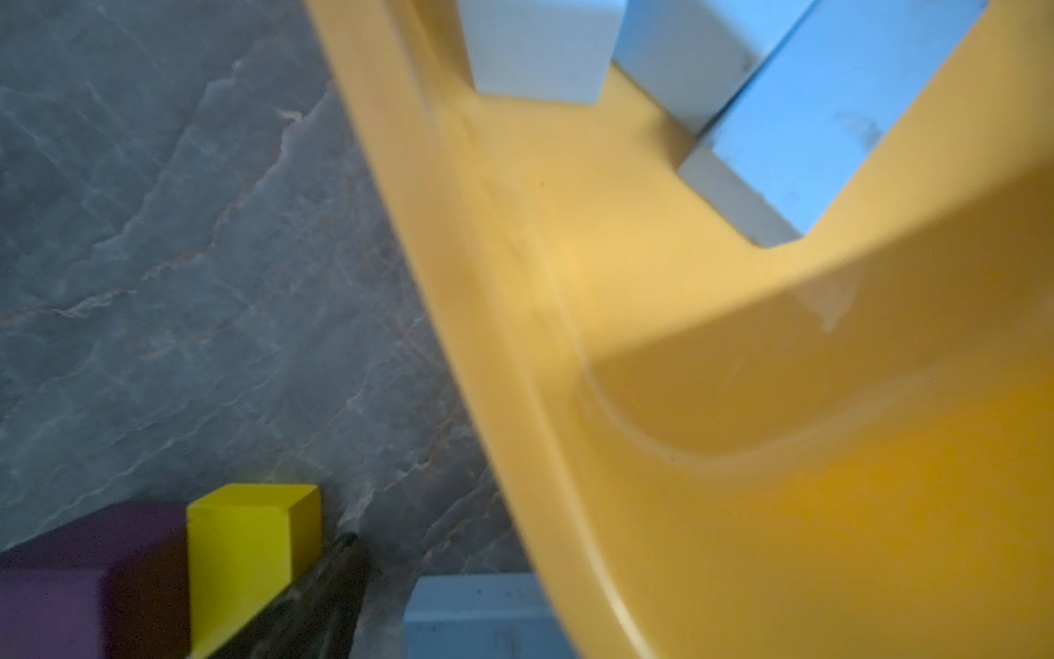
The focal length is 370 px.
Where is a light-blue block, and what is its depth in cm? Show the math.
Location: (539, 46)
Endpoints: (467, 52), (612, 52)
Size in pixels = 612 − 467 = 145 px
Real size ≈ 3.0 cm
Distance from the camera = focal length × real size / size in pixels = 370 × 3.0 / 145 = 7.7 cm
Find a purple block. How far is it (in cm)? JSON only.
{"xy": [93, 584], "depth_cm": 6.8}
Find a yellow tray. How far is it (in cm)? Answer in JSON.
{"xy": [766, 431], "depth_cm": 9.4}
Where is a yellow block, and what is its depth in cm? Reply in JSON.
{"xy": [254, 527], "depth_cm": 8.5}
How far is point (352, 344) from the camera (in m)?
0.096
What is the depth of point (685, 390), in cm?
9.4
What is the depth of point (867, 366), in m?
0.094
